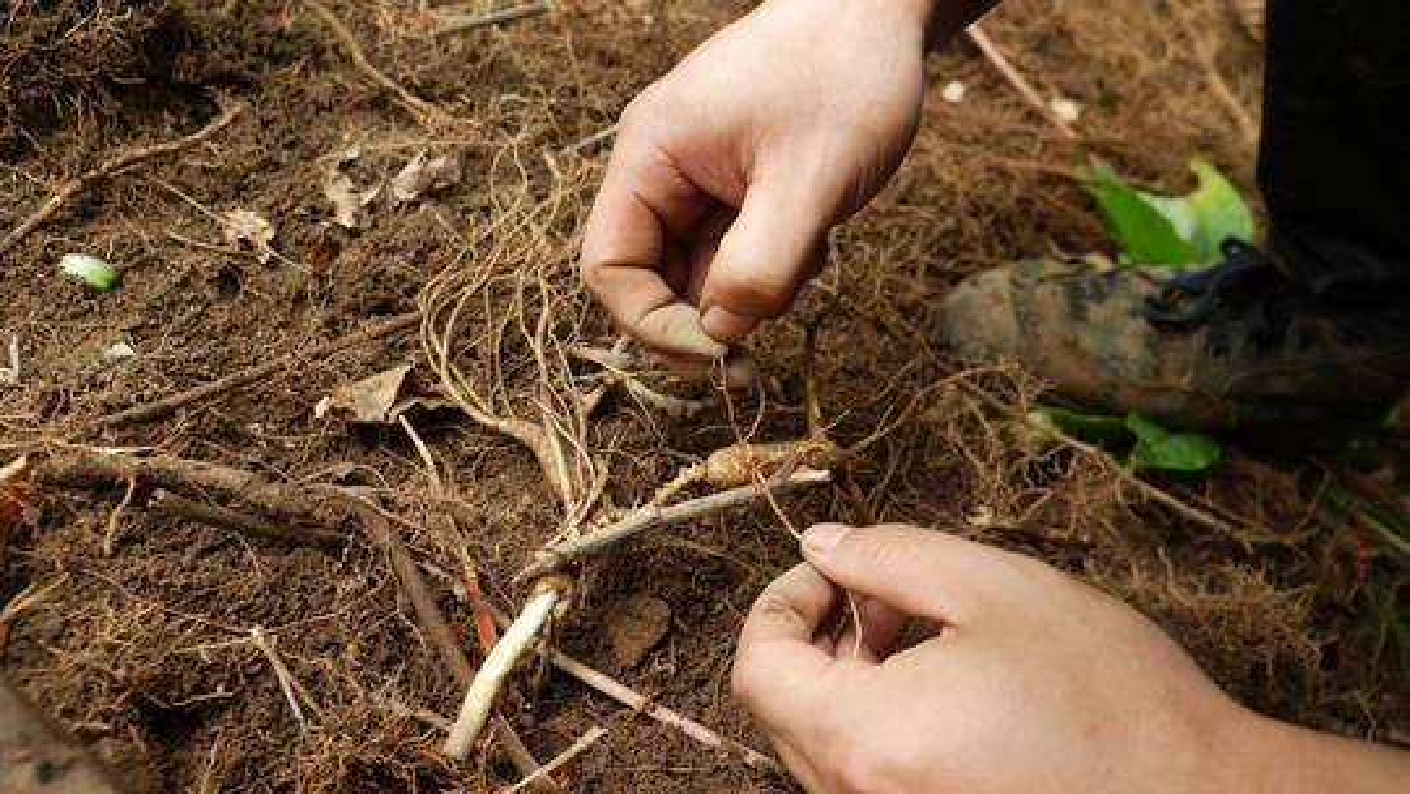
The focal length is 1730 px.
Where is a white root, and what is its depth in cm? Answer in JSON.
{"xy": [497, 672], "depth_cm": 49.7}
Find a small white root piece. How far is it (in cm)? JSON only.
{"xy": [659, 711], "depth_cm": 52.5}
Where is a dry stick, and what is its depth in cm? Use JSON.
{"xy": [257, 372], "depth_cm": 55.2}
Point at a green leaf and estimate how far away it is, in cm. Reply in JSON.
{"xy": [1171, 218], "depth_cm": 78.4}
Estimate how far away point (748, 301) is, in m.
0.50
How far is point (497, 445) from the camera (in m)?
0.57
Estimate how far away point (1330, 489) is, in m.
0.71
